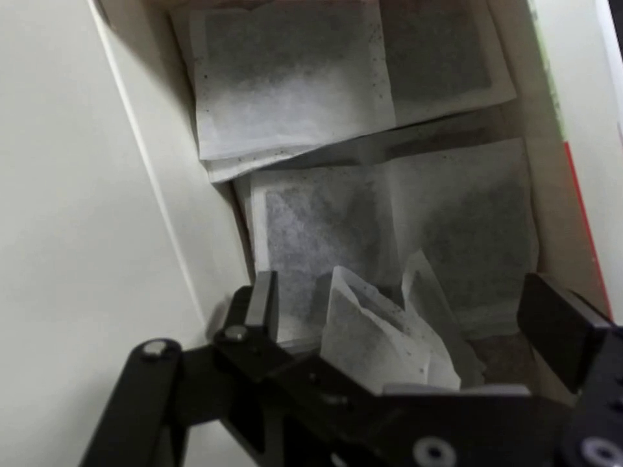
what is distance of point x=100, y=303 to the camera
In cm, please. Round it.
~16cm
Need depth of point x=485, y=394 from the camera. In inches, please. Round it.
~4in
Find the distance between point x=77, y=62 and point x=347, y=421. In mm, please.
~131mm
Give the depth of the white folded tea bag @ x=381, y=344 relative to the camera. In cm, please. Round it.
~19cm
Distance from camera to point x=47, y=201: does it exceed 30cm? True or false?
false
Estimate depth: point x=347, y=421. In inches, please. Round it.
~3in
